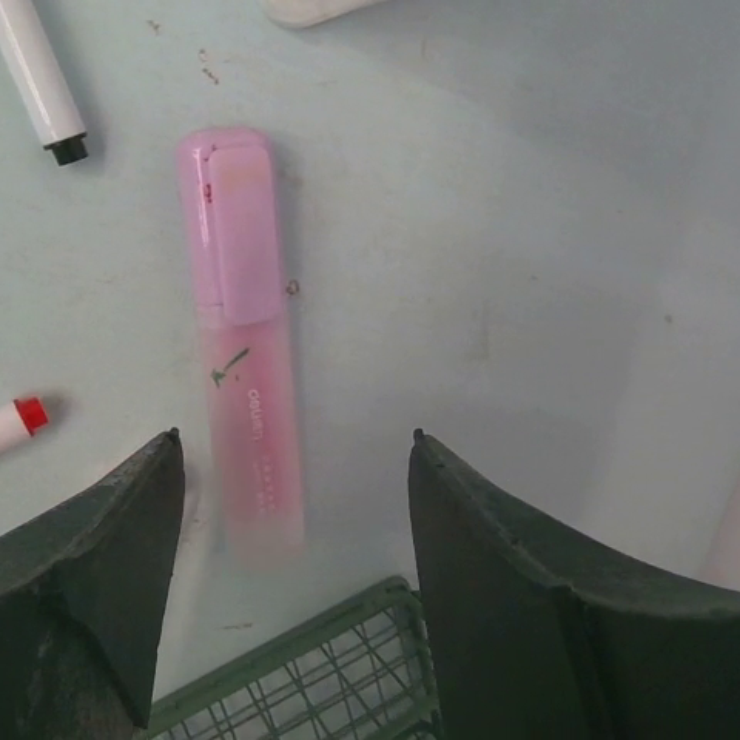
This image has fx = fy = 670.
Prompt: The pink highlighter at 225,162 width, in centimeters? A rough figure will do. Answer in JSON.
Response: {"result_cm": 2}

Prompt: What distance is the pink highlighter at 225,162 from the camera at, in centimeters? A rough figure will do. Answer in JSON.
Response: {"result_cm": 15}

